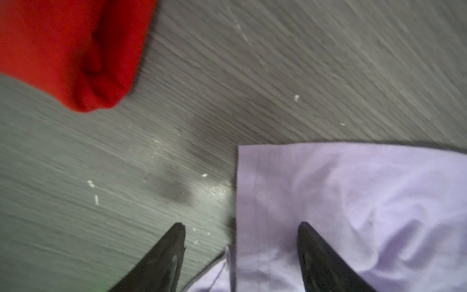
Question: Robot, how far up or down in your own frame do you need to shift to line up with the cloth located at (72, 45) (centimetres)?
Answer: 9.0 cm up

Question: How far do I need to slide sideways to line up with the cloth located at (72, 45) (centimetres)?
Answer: 6.3 cm to the left

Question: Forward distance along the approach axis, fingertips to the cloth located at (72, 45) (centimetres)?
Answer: approximately 1.0 cm

